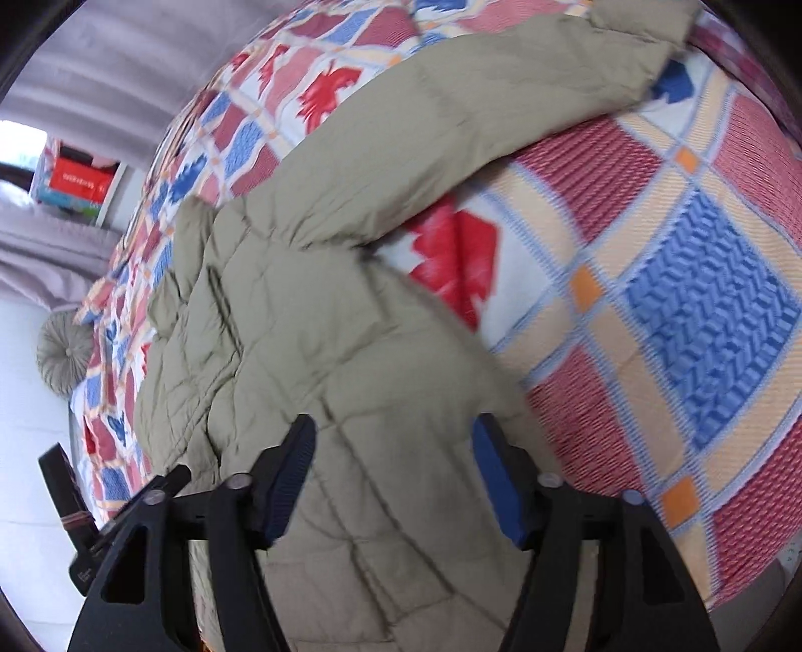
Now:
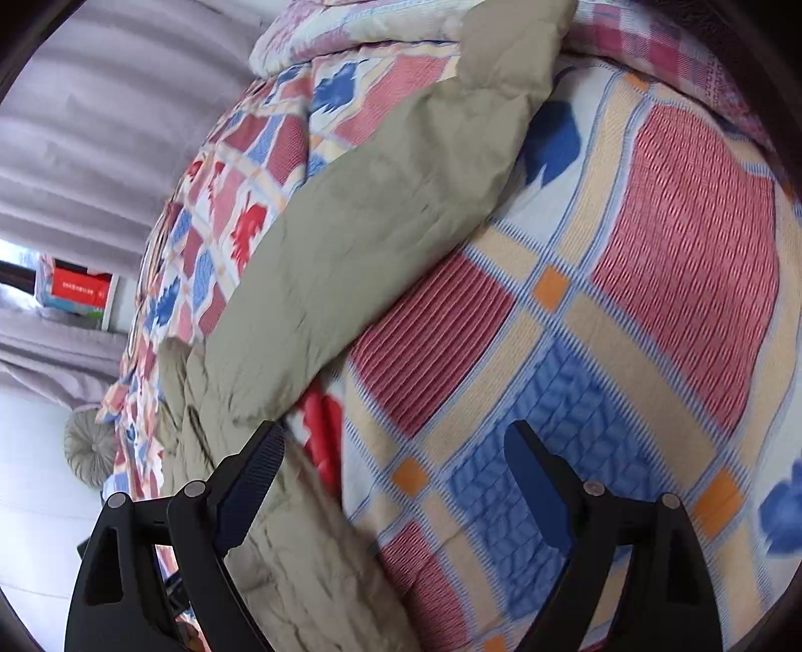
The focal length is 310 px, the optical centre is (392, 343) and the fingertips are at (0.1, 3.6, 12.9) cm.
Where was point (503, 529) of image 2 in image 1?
[681, 342]
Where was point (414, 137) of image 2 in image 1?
[564, 37]
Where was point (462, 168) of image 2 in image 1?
[609, 68]
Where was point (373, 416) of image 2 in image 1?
[556, 211]
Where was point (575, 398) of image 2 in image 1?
[720, 232]
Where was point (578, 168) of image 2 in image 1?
[693, 102]
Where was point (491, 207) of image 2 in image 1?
[637, 99]
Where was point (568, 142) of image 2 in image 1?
[683, 86]
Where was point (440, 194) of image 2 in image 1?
[598, 75]
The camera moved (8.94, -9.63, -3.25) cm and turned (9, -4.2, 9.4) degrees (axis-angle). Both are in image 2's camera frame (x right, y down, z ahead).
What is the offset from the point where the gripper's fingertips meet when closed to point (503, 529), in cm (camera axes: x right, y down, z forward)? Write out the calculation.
Match in image 1: (681, 342)
Lens distortion: too large to triangulate
Depth by eye ≈ 12.0 cm
Right of the camera ≈ 5.2 cm
Down from the camera ≈ 8.8 cm
Offset = (right, down, depth) − fingertips = (5.2, 8.8, 12.0) − (0.1, 3.6, 12.9) = (5.1, 5.2, -0.9) cm
Would closing now pinch that exact spot? no
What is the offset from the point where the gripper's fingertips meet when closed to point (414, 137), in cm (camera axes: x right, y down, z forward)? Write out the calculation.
Match in image 1: (564, 37)
Lens distortion: too large to triangulate
Depth by eye ≈ 18.0 cm
Right of the camera ≈ 1.5 cm
Down from the camera ≈ -14.3 cm
Offset = (right, down, depth) − fingertips = (1.5, -14.3, 18.0) − (0.1, 3.6, 12.9) = (1.4, -17.9, 5.1) cm
Would closing now pinch that exact spot? no
